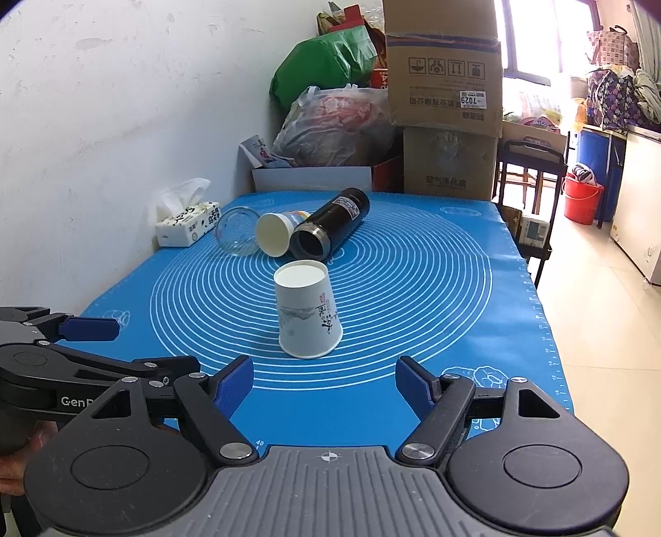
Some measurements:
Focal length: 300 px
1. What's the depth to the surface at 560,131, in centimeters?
58.3 centimeters
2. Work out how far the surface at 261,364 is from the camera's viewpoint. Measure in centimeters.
30.7 centimeters
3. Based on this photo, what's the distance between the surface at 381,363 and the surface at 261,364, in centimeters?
12.2 centimeters
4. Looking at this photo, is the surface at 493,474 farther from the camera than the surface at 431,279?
no
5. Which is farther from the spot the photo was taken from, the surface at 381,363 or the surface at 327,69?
the surface at 327,69
